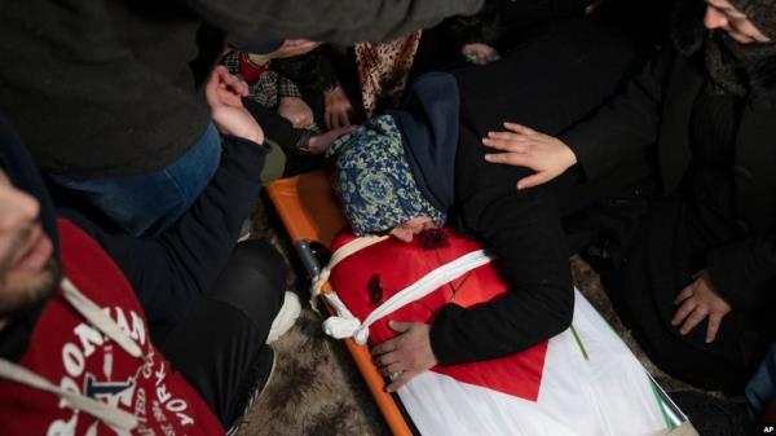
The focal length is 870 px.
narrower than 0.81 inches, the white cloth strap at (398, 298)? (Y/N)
N.
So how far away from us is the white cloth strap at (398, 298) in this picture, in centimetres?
183.0 centimetres.
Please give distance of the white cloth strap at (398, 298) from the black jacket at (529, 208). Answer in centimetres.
34.4 centimetres.
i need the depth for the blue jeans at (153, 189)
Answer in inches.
62.6 inches.
